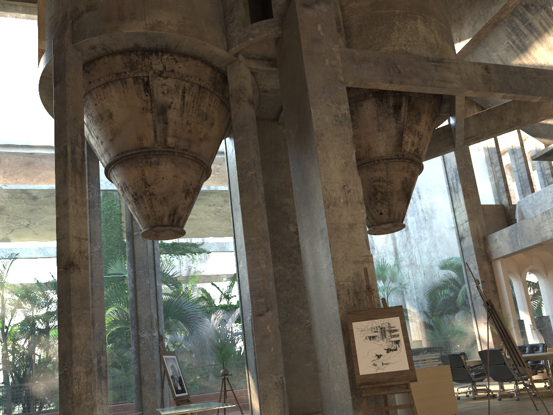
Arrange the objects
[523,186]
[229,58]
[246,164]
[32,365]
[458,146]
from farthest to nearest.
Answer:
[32,365], [523,186], [458,146], [229,58], [246,164]

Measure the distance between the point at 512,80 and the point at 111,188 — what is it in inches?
1630

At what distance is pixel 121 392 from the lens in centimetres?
3628

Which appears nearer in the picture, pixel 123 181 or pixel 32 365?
pixel 123 181

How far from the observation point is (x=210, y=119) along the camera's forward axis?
29.8 ft

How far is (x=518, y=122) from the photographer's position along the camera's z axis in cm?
1113

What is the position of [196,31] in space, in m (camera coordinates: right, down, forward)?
(-1.32, -2.85, 8.31)

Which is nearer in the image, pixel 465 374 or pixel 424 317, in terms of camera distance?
pixel 465 374

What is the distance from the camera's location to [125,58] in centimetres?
831

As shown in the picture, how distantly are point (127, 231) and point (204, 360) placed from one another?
12.3m

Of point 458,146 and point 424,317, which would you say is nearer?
point 458,146

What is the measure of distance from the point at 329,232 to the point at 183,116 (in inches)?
145

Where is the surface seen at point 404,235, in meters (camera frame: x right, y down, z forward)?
(14.89, 3.30, 55.86)

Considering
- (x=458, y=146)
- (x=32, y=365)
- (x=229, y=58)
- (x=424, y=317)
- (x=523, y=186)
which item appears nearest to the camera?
(x=229, y=58)

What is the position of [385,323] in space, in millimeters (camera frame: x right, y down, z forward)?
(1343, 1416, 5748)

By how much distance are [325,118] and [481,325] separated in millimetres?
9066

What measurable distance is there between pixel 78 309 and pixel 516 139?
14.1 metres

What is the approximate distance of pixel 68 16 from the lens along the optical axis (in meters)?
8.25

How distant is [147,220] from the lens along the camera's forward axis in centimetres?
867

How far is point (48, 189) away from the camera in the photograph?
4346cm

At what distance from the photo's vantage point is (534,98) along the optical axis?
10.0 meters

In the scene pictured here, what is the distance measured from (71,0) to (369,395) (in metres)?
7.67

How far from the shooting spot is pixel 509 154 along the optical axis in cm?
5152
